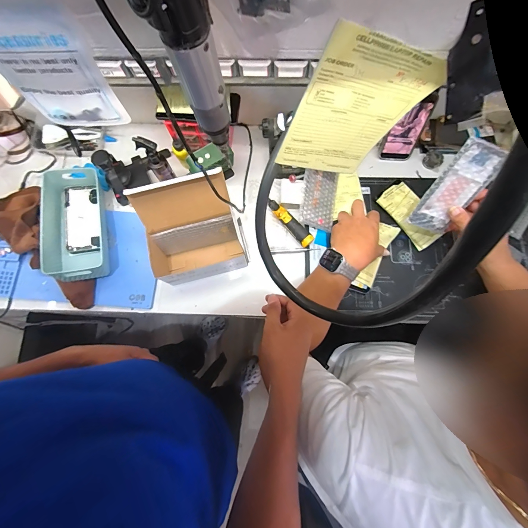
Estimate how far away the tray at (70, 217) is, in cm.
59.2
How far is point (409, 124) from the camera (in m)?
0.613
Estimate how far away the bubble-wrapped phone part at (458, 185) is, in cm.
50.2
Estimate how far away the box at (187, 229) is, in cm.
54.7
